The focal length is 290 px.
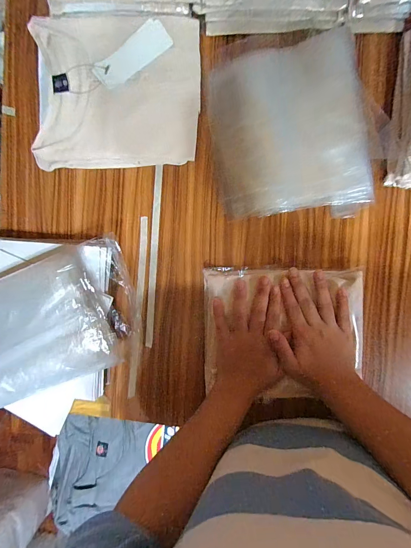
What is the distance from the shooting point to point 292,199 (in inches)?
17.66

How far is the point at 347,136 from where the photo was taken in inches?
16.84

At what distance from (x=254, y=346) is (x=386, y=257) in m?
0.251

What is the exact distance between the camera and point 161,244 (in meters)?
0.493

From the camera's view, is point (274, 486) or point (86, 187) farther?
point (86, 187)

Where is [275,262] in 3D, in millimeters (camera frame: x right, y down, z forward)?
(116, -19, 472)

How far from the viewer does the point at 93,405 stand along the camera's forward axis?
1.686 ft

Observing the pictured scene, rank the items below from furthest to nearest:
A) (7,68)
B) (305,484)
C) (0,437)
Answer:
(0,437) > (7,68) > (305,484)

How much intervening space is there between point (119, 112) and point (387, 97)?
40.8cm

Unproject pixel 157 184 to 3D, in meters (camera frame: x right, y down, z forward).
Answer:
(-0.082, -0.151, 0.486)

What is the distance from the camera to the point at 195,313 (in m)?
0.494

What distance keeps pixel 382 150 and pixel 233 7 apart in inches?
11.76

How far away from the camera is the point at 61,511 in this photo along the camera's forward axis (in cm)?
76.4

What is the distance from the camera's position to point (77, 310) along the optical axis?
0.402 m

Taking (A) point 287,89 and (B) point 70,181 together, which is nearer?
(A) point 287,89

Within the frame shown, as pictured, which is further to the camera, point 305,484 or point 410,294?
point 410,294

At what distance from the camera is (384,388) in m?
0.459

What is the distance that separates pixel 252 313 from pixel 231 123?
0.302 metres

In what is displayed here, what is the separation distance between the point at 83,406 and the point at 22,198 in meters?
0.385

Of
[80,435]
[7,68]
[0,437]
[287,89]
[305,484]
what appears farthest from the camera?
[0,437]

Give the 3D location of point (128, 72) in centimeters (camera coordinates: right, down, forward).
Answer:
(-11.5, -30.0, 42.6)

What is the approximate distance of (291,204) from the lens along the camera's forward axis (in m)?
0.450

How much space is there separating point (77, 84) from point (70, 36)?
7.8 centimetres
